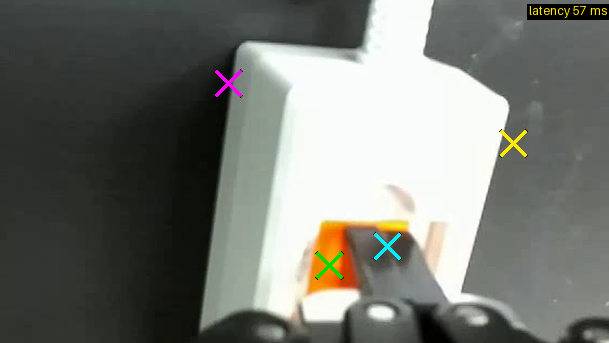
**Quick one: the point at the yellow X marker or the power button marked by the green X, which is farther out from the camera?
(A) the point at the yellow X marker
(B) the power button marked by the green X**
(A)

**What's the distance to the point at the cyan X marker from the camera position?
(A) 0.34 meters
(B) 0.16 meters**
(B)

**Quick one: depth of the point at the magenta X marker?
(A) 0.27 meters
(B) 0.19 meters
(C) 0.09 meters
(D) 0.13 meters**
(B)

